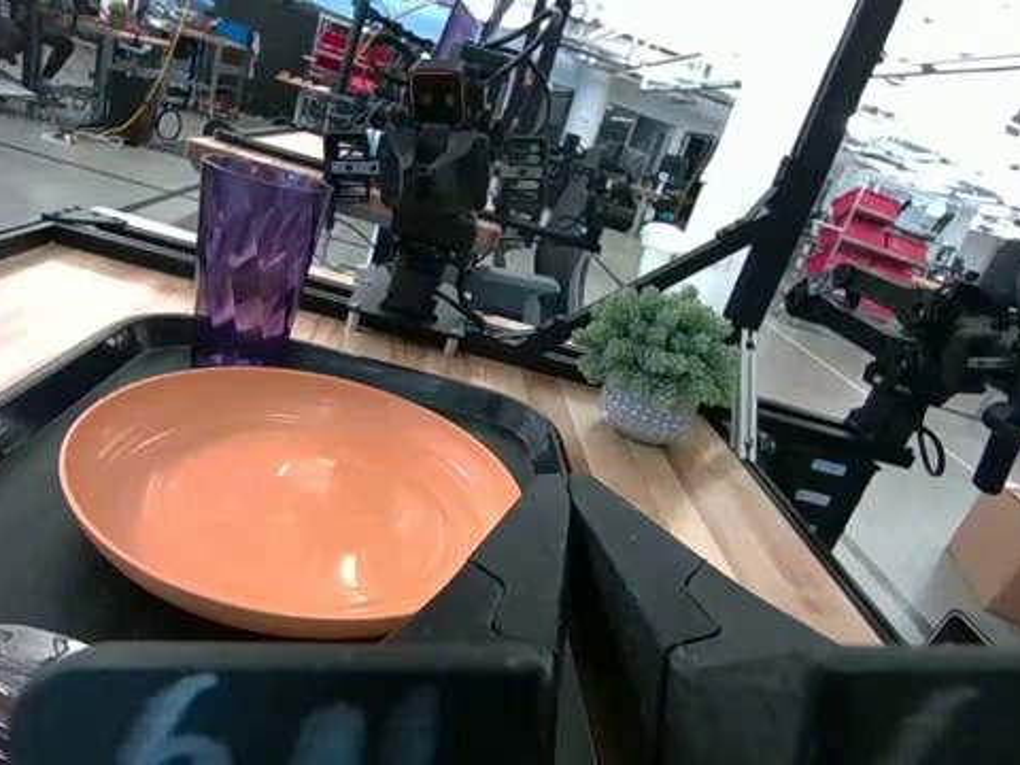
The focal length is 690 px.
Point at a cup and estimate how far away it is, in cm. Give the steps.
Location: (264, 202)
Edges: (198, 259), (308, 266)
Apparent size = √((308 − 198)² + (266 − 259)²) = 110 px
True size ≈ 7.6 cm
Depth = focal length × true size / apparent size = 690 × 7.6 / 110 = 47.7 cm
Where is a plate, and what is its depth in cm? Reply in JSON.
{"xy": [287, 500], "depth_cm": 40.5}
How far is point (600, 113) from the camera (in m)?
4.615
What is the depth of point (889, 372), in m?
0.820
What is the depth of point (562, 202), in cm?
192.1
